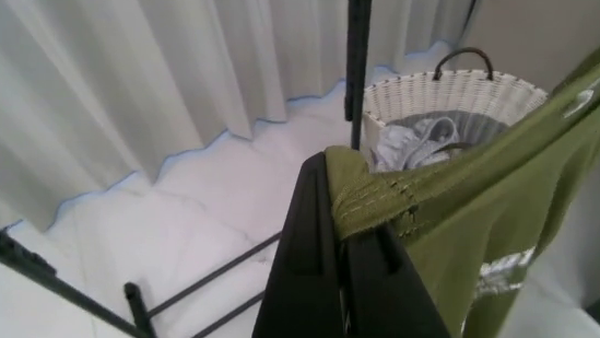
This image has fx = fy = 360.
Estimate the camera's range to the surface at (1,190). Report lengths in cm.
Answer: 111.2 cm
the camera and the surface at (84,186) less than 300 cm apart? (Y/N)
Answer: Y
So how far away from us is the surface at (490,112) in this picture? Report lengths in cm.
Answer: 98.9 cm
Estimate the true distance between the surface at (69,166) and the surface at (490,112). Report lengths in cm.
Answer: 138.6 cm
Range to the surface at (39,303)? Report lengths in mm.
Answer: 1099 mm
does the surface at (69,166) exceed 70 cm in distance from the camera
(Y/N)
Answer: Y
